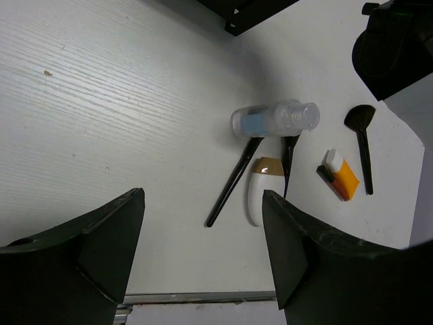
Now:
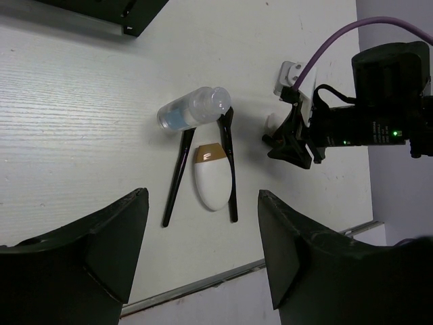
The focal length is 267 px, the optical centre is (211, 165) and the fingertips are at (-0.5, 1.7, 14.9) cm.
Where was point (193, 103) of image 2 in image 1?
[280, 112]
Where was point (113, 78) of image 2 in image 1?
[205, 68]
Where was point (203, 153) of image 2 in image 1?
[263, 165]
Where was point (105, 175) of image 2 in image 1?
[169, 158]
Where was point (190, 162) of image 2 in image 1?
[249, 170]
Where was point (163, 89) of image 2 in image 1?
[245, 92]
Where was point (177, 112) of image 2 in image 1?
[258, 116]
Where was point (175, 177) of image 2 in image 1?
[231, 181]
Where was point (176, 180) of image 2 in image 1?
[231, 184]
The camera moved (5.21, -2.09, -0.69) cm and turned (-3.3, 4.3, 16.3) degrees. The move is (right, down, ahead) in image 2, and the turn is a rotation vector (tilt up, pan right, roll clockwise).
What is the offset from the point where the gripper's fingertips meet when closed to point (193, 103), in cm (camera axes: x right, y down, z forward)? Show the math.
Same point in image 1: (280, 112)
Lens distortion: small
Corrected for the turn = (280, 112) rotated by (3.3, -4.3, -16.3) degrees = (240, 82)
Parallax in x = 240 − 193 = 47 px
Pixels from centre = 240 − 211 = 29 px
Depth = (focal length × move right − pixels from centre × move ahead) / parallax = (267 × 5.21 − 29 × (-0.69)) / 47 = (1391.07 − (-20.01)) / 47 = 1411.08 / 47 = 30.0 cm
Right of the camera = (x − centre x) × depth / focal length = (193 − 211) × 30.0 / 267 = -2.0 cm
Down from the camera = (y − centre y) × depth / focal length = (103 − 165) × 30.0 / 267 = -7.0 cm
From the fingertips = (right, down, depth) − fingertips = (-2.0, -7.0, 30.0) − (-0.5, 1.7, 14.9) = (-1.5, -8.7, 15.1) cm
Between the fingers? no
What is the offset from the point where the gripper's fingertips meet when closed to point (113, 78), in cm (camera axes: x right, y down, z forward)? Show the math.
Same point in image 1: (205, 68)
Lens distortion: small
Corrected for the turn = (205, 68) rotated by (3.3, -4.3, -16.3) degrees = (155, 58)
Parallax in x = 155 − 113 = 42 px
Pixels from centre = 155 − 211 = -56 px
Depth = (focal length × move right − pixels from centre × move ahead) / parallax = (267 × 5.21 − (-56) × (-0.69)) / 42 = (1391.07 − 38.64) / 42 = 1352.43 / 42 = 32.2 cm
Right of the camera ≈ -11.9 cm
Down from the camera ≈ -10.6 cm
From the fingertips = (right, down, depth) − fingertips = (-11.9, -10.6, 32.2) − (-0.5, 1.7, 14.9) = (-11.4, -12.3, 17.3) cm
Between the fingers? no
